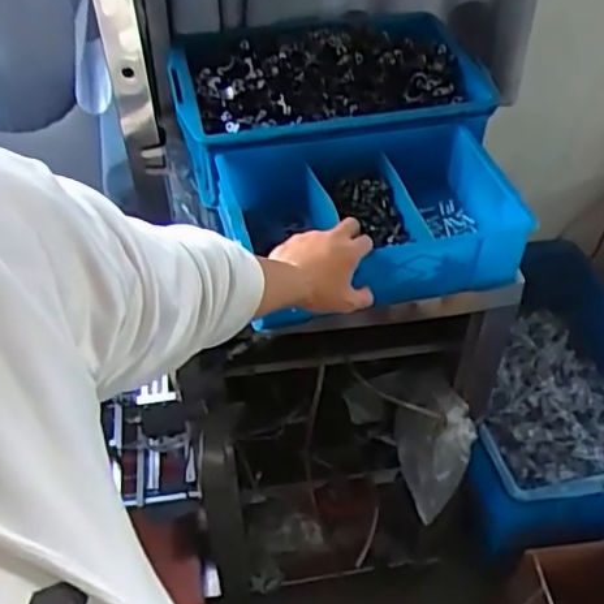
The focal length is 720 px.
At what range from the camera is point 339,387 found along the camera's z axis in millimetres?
1334

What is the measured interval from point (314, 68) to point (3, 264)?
85.4 cm

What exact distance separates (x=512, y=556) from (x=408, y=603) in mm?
243

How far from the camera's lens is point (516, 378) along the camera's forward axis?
1.68 meters

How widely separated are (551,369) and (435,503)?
68.9cm

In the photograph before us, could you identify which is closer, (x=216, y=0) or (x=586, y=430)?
(x=216, y=0)

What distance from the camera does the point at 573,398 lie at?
1643mm

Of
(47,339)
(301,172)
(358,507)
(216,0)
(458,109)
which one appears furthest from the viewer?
(358,507)

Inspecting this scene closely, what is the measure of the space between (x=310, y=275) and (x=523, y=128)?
1261 millimetres

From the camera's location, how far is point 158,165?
0.63 meters

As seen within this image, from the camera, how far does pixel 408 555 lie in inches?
60.89

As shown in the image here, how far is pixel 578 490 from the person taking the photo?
4.351 feet

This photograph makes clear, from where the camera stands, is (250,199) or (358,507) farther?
(358,507)

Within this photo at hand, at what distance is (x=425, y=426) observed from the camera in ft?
3.51

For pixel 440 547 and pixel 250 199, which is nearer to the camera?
pixel 250 199

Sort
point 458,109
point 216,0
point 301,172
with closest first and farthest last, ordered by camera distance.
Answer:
point 301,172 < point 458,109 < point 216,0

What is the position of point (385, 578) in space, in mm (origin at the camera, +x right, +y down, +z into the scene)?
(176, 576, 1521)

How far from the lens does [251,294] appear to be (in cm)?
54.1

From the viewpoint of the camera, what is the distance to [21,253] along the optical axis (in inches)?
9.39

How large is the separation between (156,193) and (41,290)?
0.43 metres

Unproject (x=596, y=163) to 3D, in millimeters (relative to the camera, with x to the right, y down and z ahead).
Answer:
(736, -346, 1772)

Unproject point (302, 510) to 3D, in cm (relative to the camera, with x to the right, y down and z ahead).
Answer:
(0.2, 43.3, 151.8)

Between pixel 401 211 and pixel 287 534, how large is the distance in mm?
850
